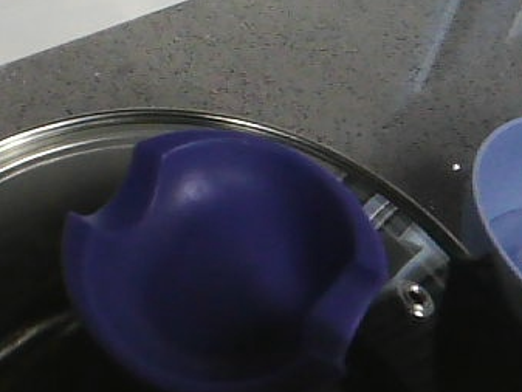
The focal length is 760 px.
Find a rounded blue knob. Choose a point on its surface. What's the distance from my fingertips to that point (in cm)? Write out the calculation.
Where the fingertips would meet: at (219, 304), depth: about 11.6 cm
Rounded blue knob: at (222, 265), depth: about 14.5 cm
Ahead = object depth - fingertip depth = 14.5 - 11.6 = 2.9 cm
Right of the fingertips: about 0.0 cm
Down from the fingertips: about 0.1 cm
Distance = sqrt(ahead^2 + right^2 + down^2) = sqrt(2.9^2 + 0.0^2 + 0.1^2) = 2.9 cm
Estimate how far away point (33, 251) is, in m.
0.195
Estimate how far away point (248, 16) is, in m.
0.534
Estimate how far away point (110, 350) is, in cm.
12.3
